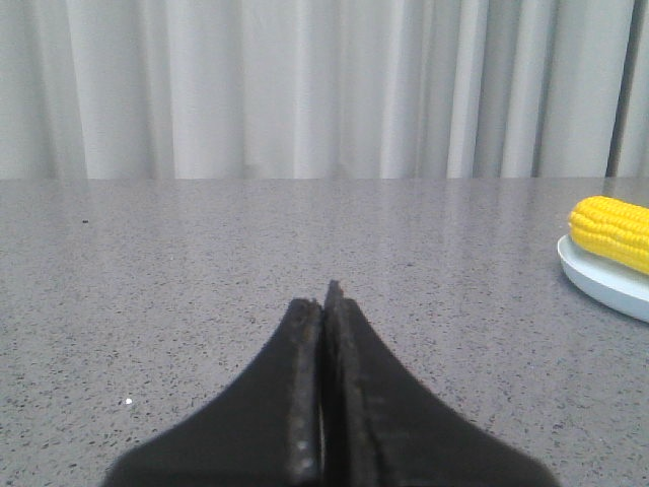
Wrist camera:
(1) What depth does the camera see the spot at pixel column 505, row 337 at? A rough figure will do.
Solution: 13 in
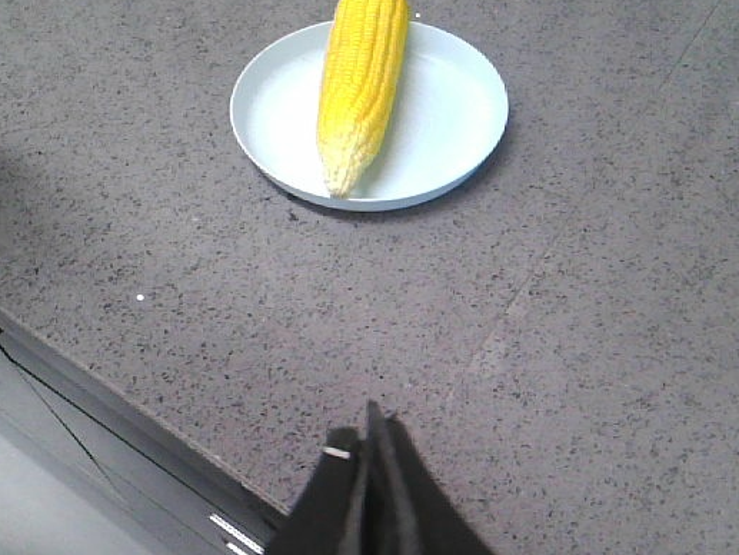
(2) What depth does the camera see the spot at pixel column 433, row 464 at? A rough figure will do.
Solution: 13 in
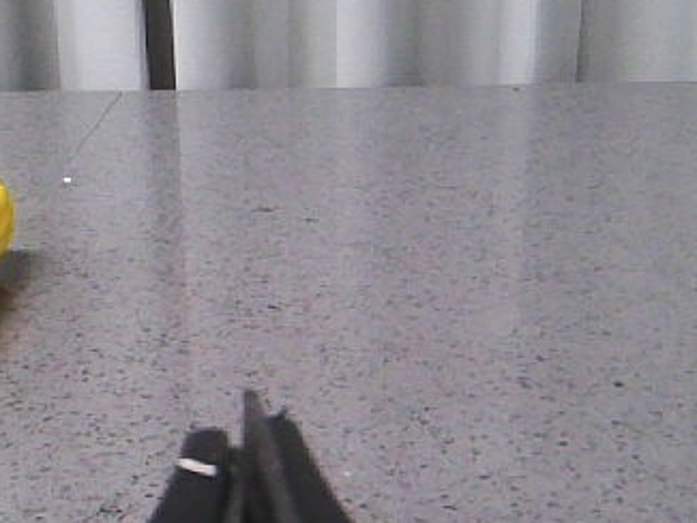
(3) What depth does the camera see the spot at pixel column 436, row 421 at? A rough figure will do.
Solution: 13 in
